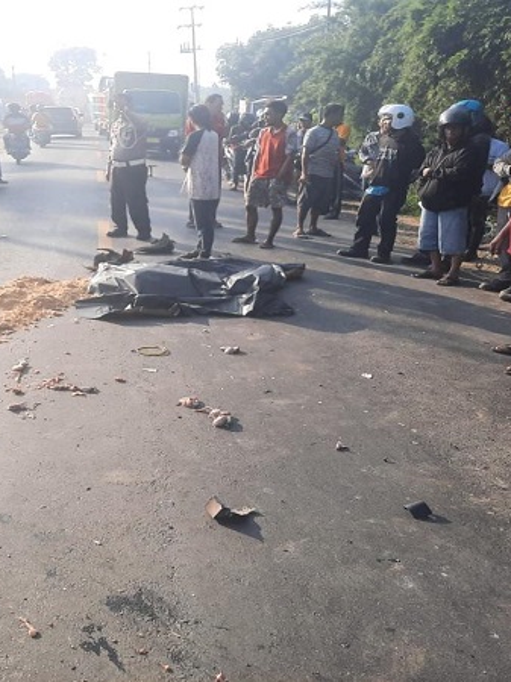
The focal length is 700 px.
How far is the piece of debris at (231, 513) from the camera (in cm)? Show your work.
Endpoints: (207, 500), (258, 515)
Real size: about 24.5 cm
Apparent size = sqrt((258 - 207)^2 + (515 - 500)^2) = 53 px
Distance from the camera = focal length * real size / apparent size = 700 * 24.5 / 53 = 323.6 cm
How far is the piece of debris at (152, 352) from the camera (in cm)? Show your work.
Endpoints: (135, 351), (169, 351)
Real size: about 27.5 cm
Apparent size = 169 - 135 = 34 px
Distance from the camera = focal length * real size / apparent size = 700 * 27.5 / 34 = 566.2 cm
